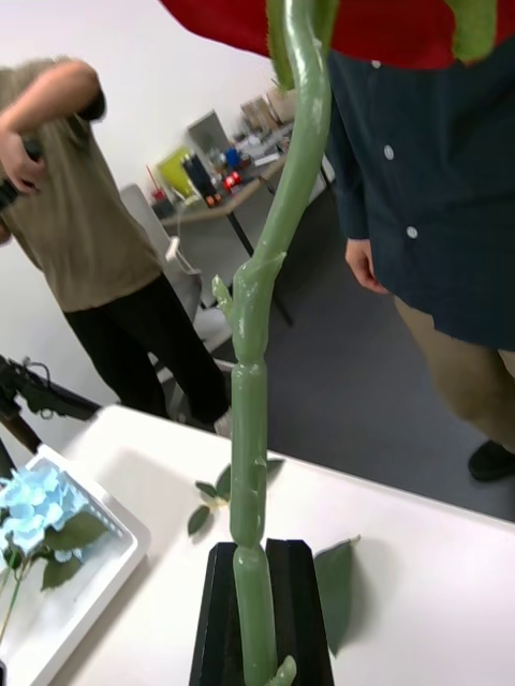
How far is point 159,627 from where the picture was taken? It's roughly 50.1 cm from the lens.
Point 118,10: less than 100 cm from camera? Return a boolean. False
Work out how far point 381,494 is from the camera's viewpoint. 49.2 cm or so.
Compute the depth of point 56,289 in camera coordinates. Its depth is about 134.3 cm.
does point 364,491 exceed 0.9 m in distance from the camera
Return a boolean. False
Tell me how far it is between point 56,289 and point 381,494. About 120.5 cm apart.
